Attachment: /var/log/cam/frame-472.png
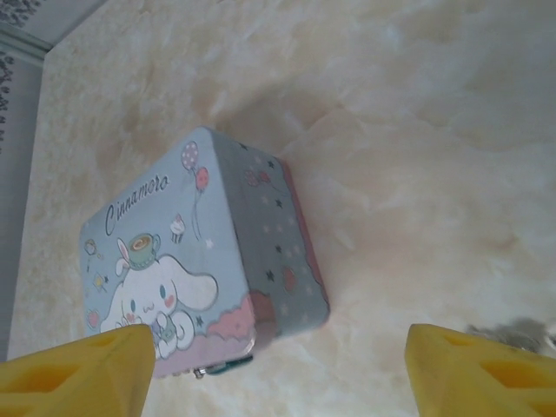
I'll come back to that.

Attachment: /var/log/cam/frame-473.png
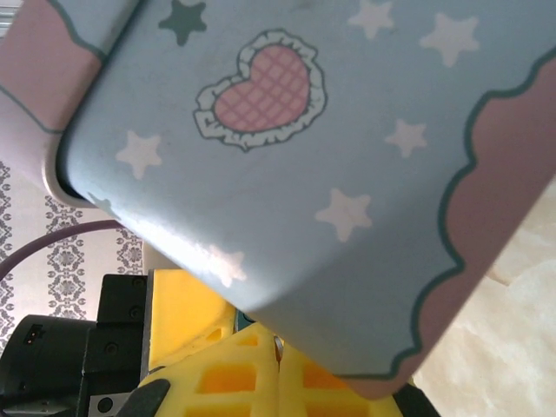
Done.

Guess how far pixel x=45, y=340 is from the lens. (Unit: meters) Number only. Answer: 0.203
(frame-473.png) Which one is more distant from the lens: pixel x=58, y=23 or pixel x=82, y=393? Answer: pixel x=82, y=393
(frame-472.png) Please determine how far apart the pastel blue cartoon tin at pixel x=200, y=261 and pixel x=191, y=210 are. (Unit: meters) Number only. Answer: 0.030
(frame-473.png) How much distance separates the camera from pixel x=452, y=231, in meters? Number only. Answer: 0.046
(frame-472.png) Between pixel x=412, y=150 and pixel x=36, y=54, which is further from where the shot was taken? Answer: pixel x=36, y=54
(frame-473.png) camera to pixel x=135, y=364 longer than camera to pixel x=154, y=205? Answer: Yes
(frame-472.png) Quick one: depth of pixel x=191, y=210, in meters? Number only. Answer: 0.195
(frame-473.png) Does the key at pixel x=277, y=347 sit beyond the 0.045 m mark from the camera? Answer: Yes
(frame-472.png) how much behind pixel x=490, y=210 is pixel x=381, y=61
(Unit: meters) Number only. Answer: 0.046
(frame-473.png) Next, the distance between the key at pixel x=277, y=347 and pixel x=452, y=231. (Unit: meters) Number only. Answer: 0.047
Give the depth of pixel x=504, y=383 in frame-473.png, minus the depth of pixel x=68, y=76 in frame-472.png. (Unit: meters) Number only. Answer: -0.388
